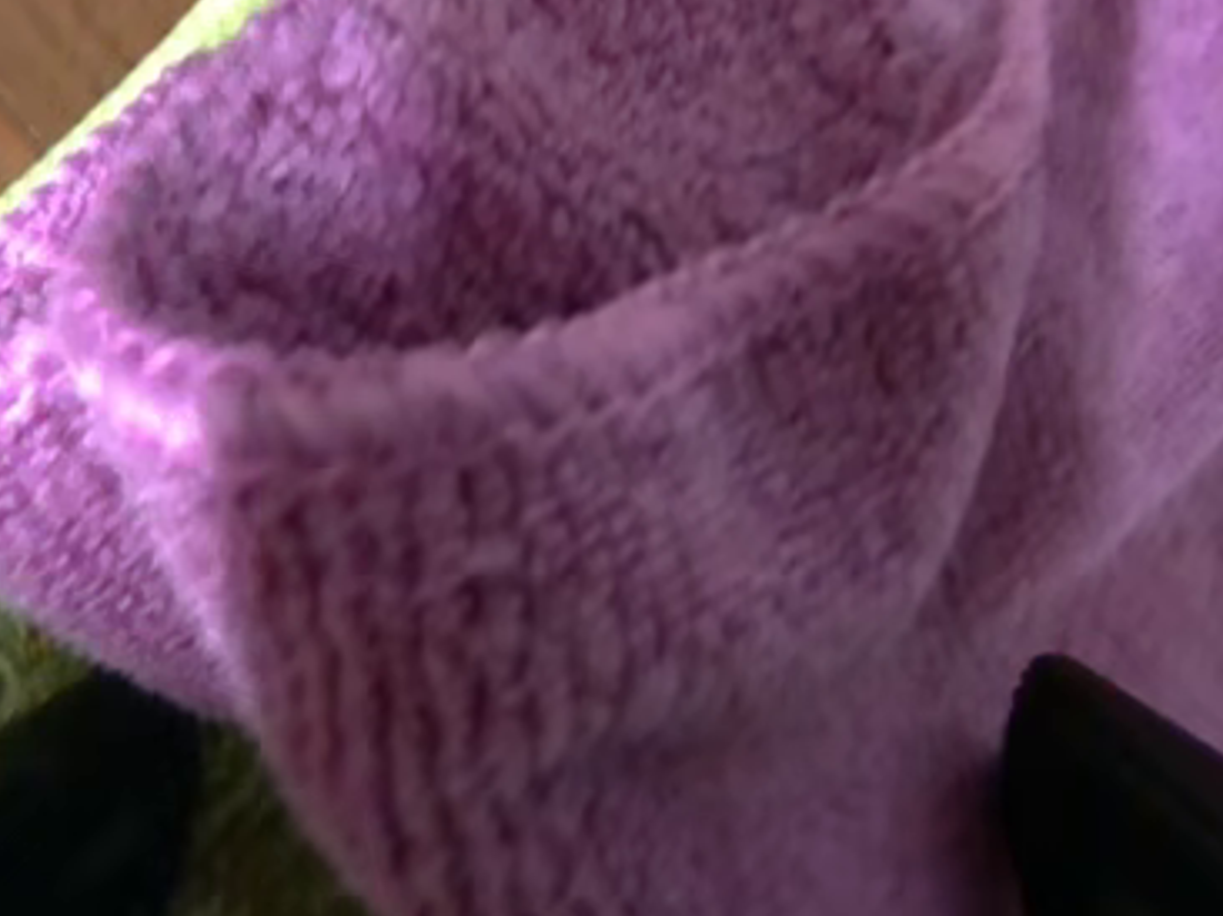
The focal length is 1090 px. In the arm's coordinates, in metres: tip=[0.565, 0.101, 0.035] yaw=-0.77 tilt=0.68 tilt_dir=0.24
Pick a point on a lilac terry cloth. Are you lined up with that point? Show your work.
Lilac terry cloth: pixel (763, 305)
Spot straight below the gripper: (446, 631)
Offset right in the picture ≈ 0.002 m
Offset up in the picture ≈ 0.033 m
Picture right, in the arm's axes = (cos(yaw), sin(yaw)) = (cos(-0.77), sin(-0.77)) = (0.718, -0.696)
Picture up, in the arm's axes = (-sin(yaw), cos(yaw)) = (0.696, 0.718)
Move = offset right × picture right + offset up × picture up = 0.002 × (0.718, -0.696) + 0.033 × (0.696, 0.718) = (0.024, 0.022) m
Goal = tip + move = (0.565, 0.101) + (0.024, 0.022) = (0.589, 0.123) m
Distance to move = √(0.024² + 0.022²) = 0.033 m
Lined up (within 0.02 m)? 0.033 ≥ 0.02, so no
